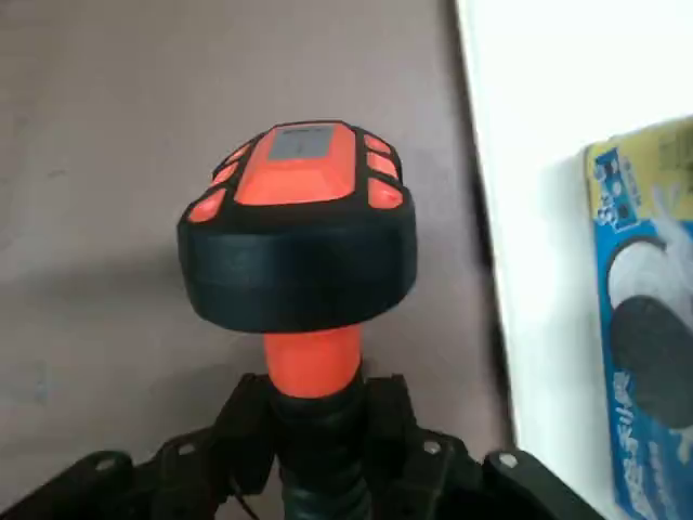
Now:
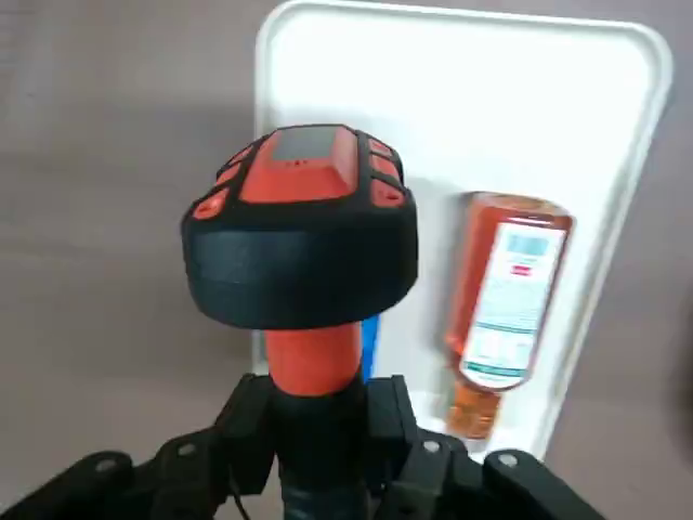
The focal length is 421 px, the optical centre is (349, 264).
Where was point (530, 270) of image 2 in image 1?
out of view
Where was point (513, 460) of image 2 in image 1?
on the gripper
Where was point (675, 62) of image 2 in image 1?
out of view
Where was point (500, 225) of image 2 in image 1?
out of view
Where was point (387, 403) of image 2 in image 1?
on the gripper
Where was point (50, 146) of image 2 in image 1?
[96, 247]
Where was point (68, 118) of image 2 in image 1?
[125, 190]
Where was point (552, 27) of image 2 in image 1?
out of view
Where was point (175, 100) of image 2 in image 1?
[308, 105]
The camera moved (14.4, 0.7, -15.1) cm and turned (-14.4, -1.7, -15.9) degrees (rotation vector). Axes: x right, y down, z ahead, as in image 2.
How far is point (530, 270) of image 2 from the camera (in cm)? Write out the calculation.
Match in image 1: out of view, so can't triangulate
Estimated depth ~ 26.1 cm
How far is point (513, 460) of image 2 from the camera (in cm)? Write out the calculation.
Match in image 1: it moves with the camera, so can't triangulate
Estimated depth ~ 9.5 cm
